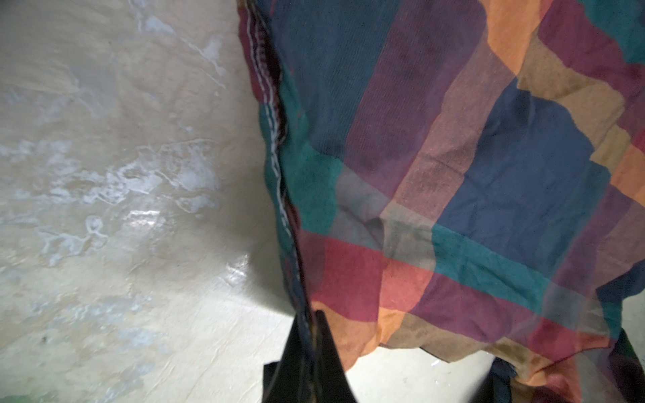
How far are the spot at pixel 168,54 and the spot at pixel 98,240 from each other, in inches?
3
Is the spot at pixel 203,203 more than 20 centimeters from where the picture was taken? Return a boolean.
false
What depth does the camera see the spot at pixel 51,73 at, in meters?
0.09
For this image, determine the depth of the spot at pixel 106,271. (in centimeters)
11
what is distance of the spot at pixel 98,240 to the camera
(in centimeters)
10
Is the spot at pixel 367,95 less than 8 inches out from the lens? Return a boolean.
true
